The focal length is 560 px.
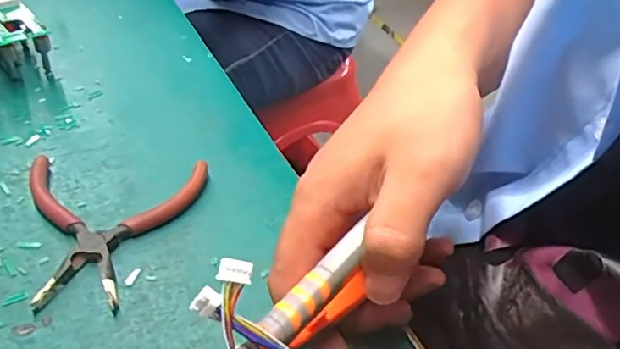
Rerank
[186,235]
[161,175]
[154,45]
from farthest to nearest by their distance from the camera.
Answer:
[154,45], [161,175], [186,235]

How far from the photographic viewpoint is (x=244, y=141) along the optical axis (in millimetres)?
388

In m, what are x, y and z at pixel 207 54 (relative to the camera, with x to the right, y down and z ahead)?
(-0.088, -0.104, 0.481)

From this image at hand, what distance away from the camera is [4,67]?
44.2 cm

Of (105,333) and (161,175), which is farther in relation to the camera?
(161,175)

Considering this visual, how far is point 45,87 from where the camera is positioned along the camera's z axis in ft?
1.40

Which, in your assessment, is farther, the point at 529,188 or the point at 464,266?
the point at 464,266

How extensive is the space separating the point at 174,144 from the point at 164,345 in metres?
0.16

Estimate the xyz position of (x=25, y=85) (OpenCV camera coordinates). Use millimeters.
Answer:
(-219, -69, 429)

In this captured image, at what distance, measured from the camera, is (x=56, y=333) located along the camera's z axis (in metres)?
0.27

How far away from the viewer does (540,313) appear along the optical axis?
0.23 metres

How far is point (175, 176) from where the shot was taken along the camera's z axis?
35.9 centimetres

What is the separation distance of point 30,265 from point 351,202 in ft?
0.59

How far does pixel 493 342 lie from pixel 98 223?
0.22 metres

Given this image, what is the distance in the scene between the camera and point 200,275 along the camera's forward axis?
0.981 ft

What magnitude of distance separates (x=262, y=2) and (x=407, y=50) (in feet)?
1.80

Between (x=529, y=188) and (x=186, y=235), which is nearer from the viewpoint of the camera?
(x=529, y=188)

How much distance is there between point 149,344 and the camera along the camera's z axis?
26.5 cm

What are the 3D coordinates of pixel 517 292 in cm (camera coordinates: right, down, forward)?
(9.3, 5.3, 24.9)

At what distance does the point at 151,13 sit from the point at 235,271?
0.41 m

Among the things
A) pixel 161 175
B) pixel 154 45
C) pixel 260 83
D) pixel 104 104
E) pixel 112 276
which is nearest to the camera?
pixel 112 276

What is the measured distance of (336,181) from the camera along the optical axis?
23.5cm

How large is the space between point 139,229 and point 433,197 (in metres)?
0.18
